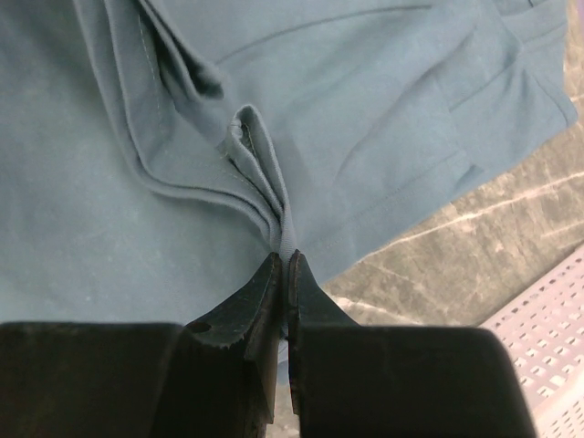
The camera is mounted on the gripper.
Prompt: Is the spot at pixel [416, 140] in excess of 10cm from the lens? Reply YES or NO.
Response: YES

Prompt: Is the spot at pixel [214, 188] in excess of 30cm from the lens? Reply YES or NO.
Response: NO

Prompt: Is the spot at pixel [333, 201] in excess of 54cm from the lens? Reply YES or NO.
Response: NO

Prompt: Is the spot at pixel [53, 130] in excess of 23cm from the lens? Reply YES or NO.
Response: NO

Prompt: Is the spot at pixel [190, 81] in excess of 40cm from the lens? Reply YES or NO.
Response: NO

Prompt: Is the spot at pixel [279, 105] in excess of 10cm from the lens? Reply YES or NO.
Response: YES

